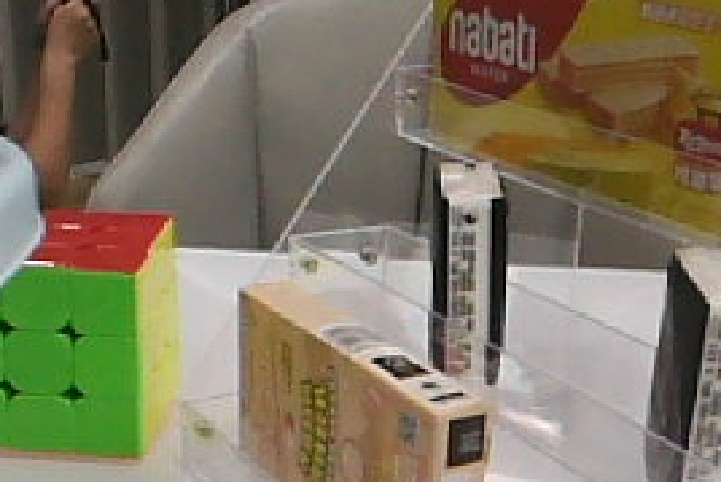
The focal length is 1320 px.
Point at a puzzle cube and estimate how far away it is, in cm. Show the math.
Pixel: (71, 337)
Endpoints: (70, 457), (79, 212)
Span in pixels = √((79 − 70)² + (457 − 212)²) = 245 px
Real span ≈ 11.6 cm
Depth = focal length × real span ÷ span in pixels = 1320 × 11.6 ÷ 245 = 62.5 cm
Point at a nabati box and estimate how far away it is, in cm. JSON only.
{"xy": [655, 41], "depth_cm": 45.6}
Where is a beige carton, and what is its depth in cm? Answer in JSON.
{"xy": [359, 440], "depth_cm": 50.1}
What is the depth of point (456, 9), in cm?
54.8
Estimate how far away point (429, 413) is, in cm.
45.6
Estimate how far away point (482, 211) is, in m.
0.481
